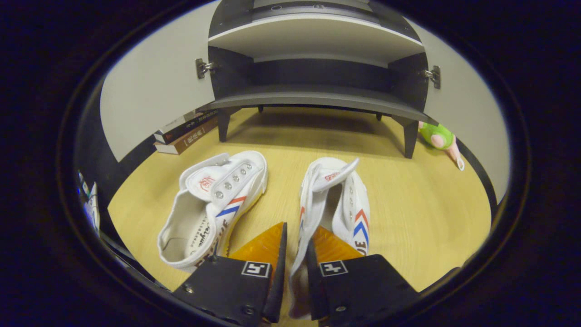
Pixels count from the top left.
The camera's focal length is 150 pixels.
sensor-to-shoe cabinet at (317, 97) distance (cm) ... 20.5
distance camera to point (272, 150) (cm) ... 29.4
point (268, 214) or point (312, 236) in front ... point (312, 236)
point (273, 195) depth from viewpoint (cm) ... 20.4
